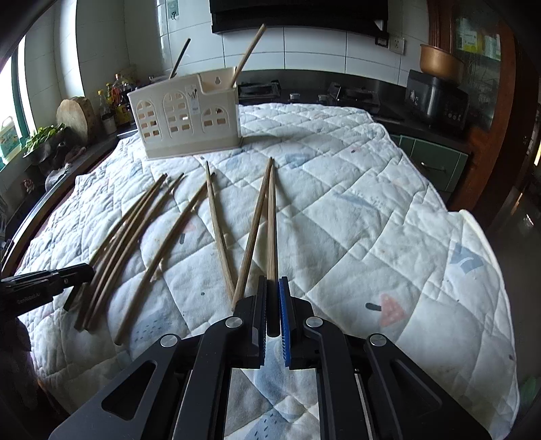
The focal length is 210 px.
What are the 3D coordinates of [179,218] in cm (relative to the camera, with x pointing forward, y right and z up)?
(21.2, -9.8, 1.3)

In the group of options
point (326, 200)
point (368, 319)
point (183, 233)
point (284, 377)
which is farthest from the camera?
point (326, 200)

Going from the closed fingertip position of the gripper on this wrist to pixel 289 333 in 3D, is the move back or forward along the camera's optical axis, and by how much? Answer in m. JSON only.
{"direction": "back", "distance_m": 0.055}

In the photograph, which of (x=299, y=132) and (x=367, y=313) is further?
(x=299, y=132)

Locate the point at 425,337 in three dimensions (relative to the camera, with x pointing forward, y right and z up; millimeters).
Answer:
(110, 120, -83)

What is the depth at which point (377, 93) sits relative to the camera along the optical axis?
2.836 feet

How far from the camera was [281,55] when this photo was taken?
0.819 metres

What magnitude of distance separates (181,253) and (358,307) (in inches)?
6.38

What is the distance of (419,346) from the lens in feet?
0.354

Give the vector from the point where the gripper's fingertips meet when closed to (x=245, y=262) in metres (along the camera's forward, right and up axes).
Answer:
(0.036, -0.020, 0.011)

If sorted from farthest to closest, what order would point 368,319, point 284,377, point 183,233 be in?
point 183,233
point 368,319
point 284,377

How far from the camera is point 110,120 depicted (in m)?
0.676

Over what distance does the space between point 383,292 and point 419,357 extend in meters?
0.064

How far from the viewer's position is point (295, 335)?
0.074 metres

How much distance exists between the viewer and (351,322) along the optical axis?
0.134 metres

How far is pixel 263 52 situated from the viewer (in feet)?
2.658

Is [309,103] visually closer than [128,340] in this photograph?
No

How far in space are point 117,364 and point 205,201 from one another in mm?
198

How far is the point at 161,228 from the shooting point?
0.207 meters

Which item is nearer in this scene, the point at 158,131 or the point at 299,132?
the point at 158,131

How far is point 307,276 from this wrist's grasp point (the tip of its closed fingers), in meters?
0.047

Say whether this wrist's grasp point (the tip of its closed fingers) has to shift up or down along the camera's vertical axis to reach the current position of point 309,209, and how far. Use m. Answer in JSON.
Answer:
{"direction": "up", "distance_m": 0.059}

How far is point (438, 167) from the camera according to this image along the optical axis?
0.623 metres

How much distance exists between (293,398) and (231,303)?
83mm

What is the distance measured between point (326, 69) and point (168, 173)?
106.4 centimetres

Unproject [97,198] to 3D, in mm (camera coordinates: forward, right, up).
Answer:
(270, -302, 56)

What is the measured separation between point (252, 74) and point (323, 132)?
2.791 ft
